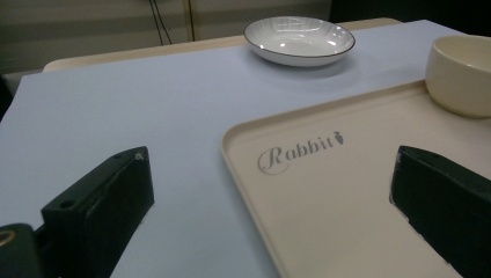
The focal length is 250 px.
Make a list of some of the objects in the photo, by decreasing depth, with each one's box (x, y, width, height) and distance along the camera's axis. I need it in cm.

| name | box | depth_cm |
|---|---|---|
| cream bowl | [244, 16, 112, 51] | 44.9 |
| cream bowl | [425, 35, 66, 83] | 26.7 |
| beige tray | [221, 81, 270, 197] | 21.9 |

